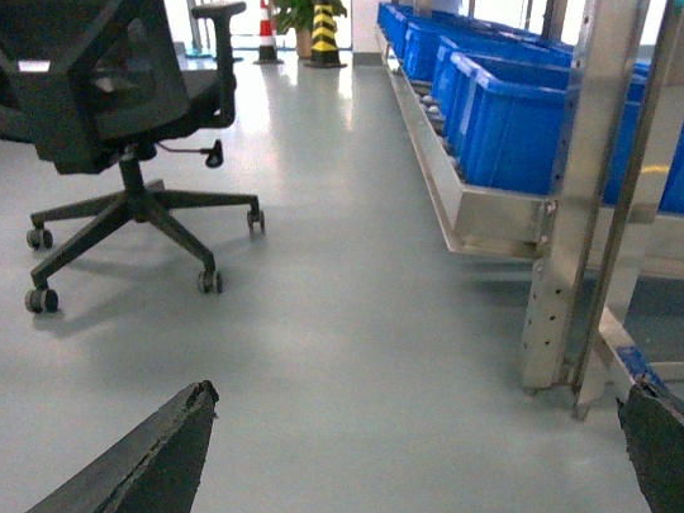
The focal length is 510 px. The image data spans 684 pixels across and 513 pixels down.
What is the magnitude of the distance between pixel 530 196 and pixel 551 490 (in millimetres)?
443

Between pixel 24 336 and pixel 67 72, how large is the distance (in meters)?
0.552

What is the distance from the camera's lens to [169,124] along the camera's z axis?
3.672ft

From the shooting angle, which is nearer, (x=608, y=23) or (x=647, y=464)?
(x=647, y=464)

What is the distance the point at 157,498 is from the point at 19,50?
1200mm

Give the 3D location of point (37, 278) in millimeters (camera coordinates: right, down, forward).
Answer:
(-685, 50, 1171)

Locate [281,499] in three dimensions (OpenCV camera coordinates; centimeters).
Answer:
(-8.8, 35.5, 72.3)

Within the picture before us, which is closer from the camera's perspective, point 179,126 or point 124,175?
point 179,126

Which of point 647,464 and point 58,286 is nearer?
point 647,464

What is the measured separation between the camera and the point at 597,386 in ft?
2.560

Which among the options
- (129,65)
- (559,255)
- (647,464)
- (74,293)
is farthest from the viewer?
(74,293)

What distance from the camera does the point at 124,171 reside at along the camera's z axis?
1339mm

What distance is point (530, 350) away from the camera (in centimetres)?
83.3

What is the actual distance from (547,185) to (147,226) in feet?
4.012

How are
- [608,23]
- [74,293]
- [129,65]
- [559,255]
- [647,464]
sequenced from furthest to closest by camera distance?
1. [74,293]
2. [129,65]
3. [559,255]
4. [608,23]
5. [647,464]

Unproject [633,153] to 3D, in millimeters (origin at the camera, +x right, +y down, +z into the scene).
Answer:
(372, -131, 631)

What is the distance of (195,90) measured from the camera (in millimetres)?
1224

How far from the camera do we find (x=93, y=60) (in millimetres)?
1002

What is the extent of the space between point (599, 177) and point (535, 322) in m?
0.252

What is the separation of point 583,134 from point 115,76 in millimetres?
906

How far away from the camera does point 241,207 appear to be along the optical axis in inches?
67.08

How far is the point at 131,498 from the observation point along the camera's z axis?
76 millimetres

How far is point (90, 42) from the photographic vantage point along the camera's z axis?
0.983 m
